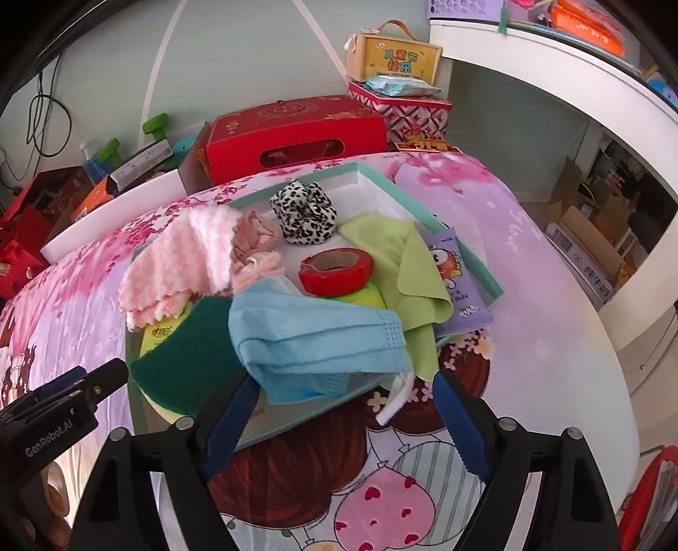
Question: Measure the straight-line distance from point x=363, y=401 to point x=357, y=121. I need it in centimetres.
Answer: 45.1 centimetres

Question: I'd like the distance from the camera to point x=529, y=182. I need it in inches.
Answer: 38.1 inches

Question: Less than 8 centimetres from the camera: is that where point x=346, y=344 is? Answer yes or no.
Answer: no

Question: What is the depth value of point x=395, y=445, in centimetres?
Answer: 14.3 centimetres

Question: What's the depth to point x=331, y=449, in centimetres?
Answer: 14.4 centimetres

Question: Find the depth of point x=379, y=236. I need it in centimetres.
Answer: 21.9 centimetres

